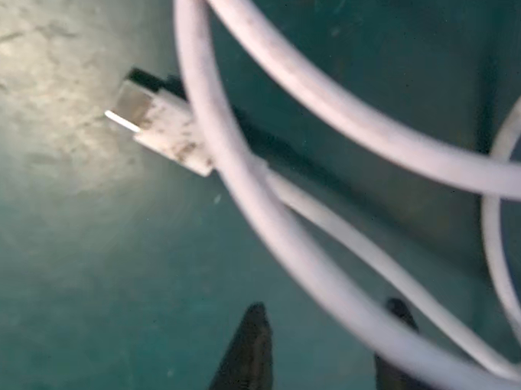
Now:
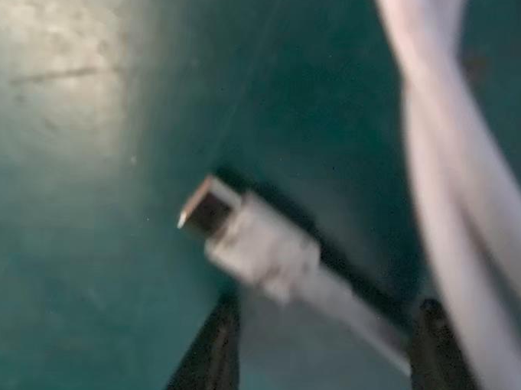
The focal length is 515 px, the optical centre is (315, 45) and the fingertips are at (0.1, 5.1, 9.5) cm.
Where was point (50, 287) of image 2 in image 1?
[26, 225]
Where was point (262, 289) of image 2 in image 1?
[183, 162]
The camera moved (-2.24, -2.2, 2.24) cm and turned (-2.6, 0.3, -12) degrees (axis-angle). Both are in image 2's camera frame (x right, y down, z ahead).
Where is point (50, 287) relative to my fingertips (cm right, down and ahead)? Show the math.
Match in image 1: (26, 225)
Lens distortion: small
With the camera's turn undone = (26, 225) rotated by (2.6, -0.3, 12) degrees = (-3, 137)
Shift in y = 137 − 287 = -150 px
Pixels from centre = 137 − 45 = 92 px
Depth = (focal length × move down − pixels from centre × move ahead) ÷ shift = (515 × (-2.2) − 92 × 2.24) ÷ (-150) = (-1133 − 206.08) ÷ (-150) = -1339.08 ÷ (-150) = 8.9 cm
Right of the camera ≈ -4.6 cm
Down from the camera ≈ 3.9 cm
Offset = (right, down, depth) − fingertips = (-4.6, 3.9, 8.9) − (0.1, 5.1, 9.5) = (-4.7, -1.2, -0.6) cm
Between the fingers? maybe
